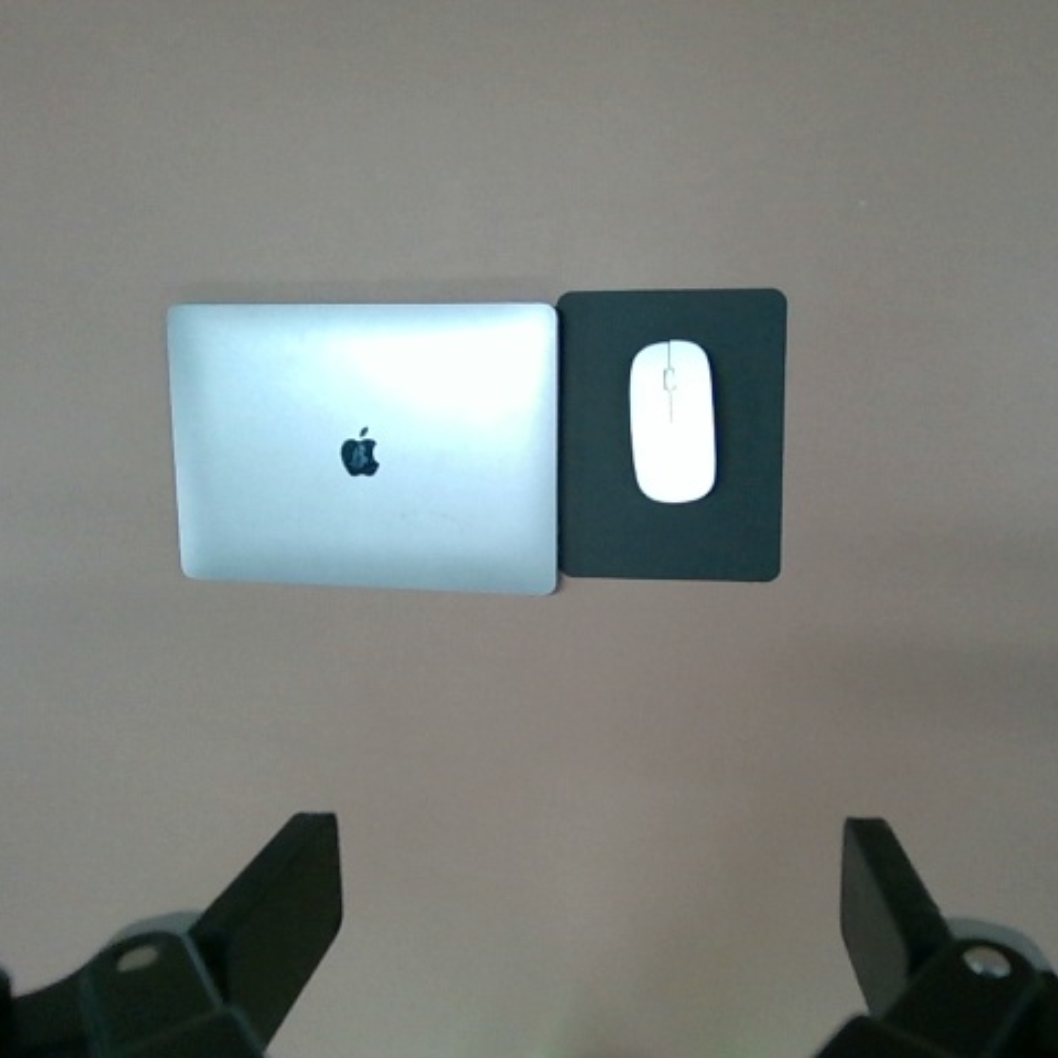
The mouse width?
~0.060 metres
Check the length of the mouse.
~0.114 metres
